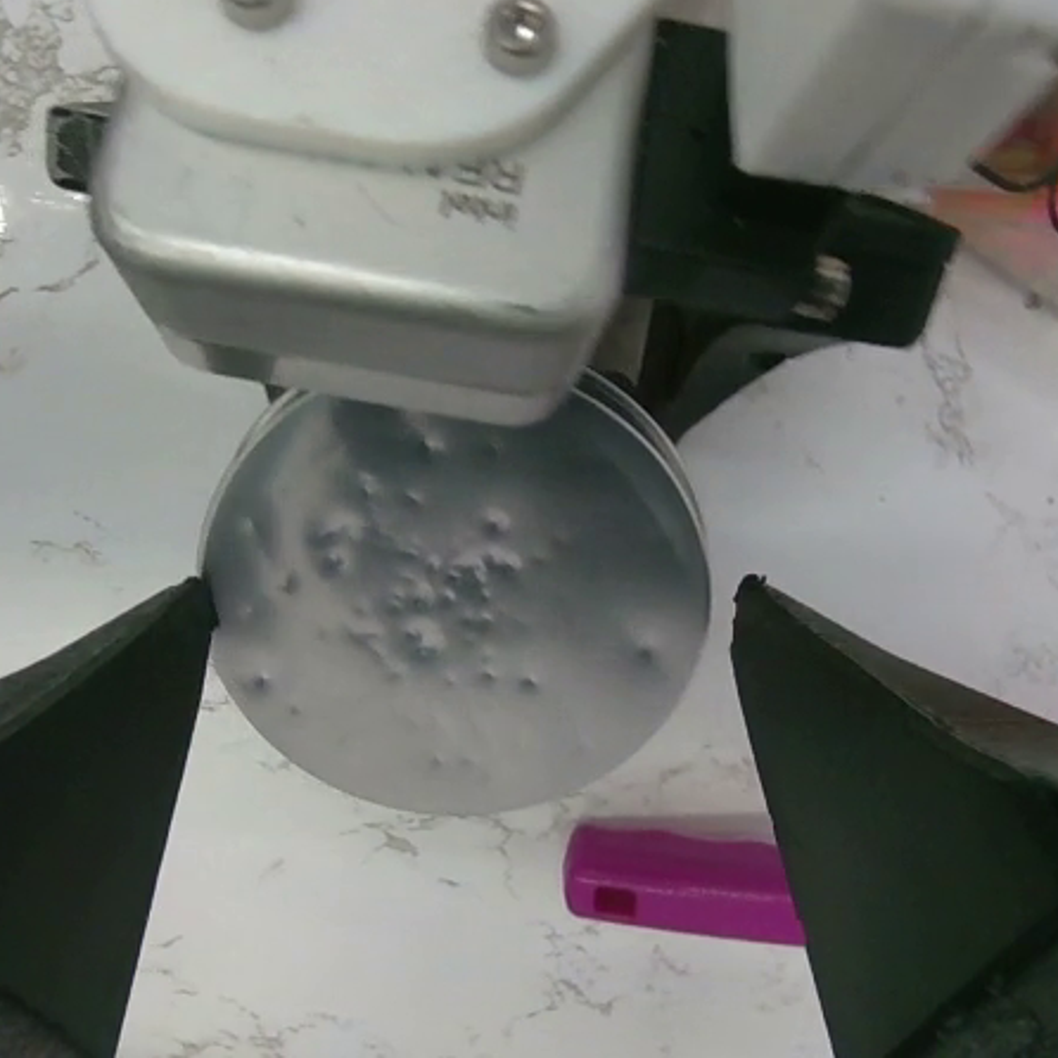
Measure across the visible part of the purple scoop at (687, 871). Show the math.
Actual size: about 2.7 cm
Edges: (680, 930), (692, 836)
Apparent size = sqrt((692 - 680)^2 + (930 - 836)^2) = 95 px
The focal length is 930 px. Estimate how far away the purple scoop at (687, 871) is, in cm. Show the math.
Depth = focal length * actual size / apparent size = 930 * 2.7 / 95 = 26.4 cm
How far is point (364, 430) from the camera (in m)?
0.14
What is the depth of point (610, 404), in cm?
14.8
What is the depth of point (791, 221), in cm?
7.7
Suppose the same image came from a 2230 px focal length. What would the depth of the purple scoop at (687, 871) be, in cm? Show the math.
Depth = focal length * actual size / apparent size = 2230 * 2.7 / 95 = 63.4 cm
